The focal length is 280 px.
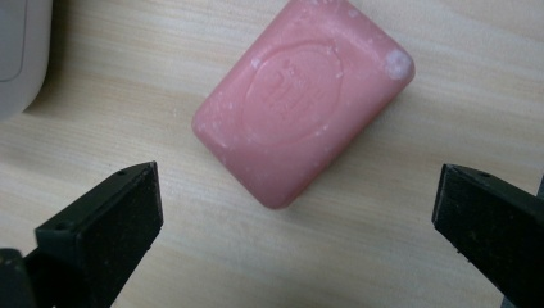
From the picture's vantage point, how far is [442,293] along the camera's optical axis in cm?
12.3

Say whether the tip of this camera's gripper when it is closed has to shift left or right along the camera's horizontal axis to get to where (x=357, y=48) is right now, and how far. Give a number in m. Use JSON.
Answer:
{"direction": "right", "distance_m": 0.020}

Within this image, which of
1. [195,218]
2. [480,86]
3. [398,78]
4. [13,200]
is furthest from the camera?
[13,200]

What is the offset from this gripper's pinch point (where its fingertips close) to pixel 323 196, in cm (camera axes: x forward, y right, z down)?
(1.9, 1.6, 1.4)

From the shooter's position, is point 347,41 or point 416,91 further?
point 416,91

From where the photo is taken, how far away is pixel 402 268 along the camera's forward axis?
0.413 feet

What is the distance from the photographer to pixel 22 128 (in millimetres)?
166

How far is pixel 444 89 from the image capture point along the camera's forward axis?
118mm

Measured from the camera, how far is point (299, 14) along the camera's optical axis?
98 mm

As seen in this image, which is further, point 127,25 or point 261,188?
point 127,25

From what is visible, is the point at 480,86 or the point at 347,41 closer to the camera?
the point at 347,41

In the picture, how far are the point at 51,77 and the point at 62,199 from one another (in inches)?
2.80

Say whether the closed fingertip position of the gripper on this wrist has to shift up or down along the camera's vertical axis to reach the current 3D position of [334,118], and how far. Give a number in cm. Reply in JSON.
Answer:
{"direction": "up", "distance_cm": 1.9}

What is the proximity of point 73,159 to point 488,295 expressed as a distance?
21.9 centimetres

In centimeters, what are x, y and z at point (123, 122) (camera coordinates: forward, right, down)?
(15.1, -8.0, -1.7)

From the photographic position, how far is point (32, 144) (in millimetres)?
165

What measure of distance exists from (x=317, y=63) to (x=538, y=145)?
0.10 m

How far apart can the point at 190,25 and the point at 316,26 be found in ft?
0.24

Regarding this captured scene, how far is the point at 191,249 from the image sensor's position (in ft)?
0.48

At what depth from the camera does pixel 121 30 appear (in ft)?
0.49

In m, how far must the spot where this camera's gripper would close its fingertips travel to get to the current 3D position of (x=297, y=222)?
0.04

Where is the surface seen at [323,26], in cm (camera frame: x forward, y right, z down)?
(9.6, 1.8, -4.4)

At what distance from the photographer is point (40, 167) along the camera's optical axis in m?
0.17

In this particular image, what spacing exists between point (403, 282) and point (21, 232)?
0.721ft

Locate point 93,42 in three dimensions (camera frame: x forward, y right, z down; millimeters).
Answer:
(153, -98, -61)

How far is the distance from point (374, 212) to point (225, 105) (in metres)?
0.08

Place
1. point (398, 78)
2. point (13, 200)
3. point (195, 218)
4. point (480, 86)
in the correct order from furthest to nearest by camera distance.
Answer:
1. point (13, 200)
2. point (195, 218)
3. point (480, 86)
4. point (398, 78)
